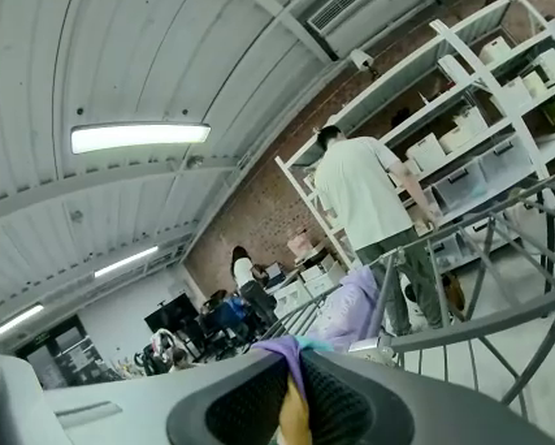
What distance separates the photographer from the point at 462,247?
1.238 m

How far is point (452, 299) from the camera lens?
1.023 meters

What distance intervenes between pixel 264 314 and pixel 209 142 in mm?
2430

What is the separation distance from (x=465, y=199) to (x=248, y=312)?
3.140 metres

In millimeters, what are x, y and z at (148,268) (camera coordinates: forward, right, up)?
(4426, -3250, -1063)

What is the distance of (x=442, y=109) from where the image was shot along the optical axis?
1.457 metres

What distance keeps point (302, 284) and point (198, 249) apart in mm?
3260

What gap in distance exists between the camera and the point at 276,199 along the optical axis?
10.010 feet

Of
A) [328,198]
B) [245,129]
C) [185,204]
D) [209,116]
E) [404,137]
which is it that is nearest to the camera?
[328,198]

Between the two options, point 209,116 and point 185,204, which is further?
point 185,204

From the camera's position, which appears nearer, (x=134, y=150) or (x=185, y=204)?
(x=134, y=150)

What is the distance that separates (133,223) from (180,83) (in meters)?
2.371

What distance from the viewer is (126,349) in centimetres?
335.7

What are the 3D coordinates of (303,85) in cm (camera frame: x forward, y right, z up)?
(249.3, 32.3, 191.3)

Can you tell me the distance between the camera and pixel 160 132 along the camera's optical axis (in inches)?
58.61

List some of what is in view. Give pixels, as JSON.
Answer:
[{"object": "cloth", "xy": [290, 414]}]

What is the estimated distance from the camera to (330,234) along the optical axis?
1.977 m

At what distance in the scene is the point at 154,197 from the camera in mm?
2802
